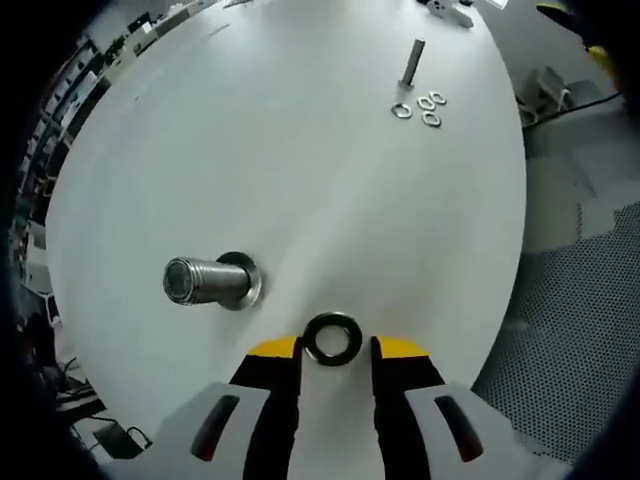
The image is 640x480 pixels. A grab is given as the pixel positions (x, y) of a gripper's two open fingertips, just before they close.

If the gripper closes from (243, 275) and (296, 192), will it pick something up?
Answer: No

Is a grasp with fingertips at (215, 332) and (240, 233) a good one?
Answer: Yes

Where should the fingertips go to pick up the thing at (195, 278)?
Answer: [[206, 326], [234, 234]]

